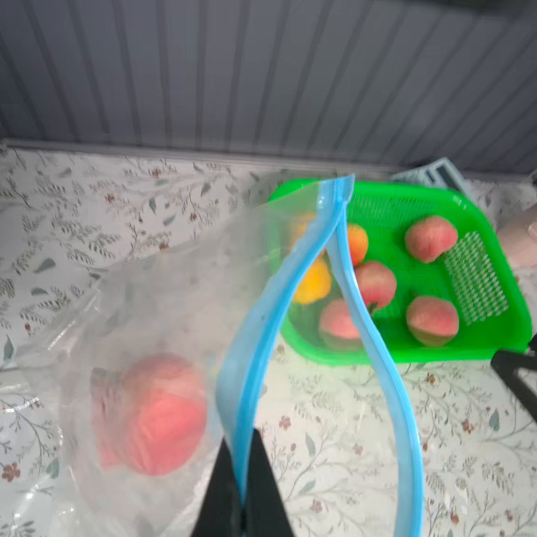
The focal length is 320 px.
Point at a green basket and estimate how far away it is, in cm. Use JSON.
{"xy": [468, 276], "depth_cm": 52.1}
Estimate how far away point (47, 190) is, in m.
0.526
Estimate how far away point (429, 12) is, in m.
0.446
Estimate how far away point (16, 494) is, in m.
0.354
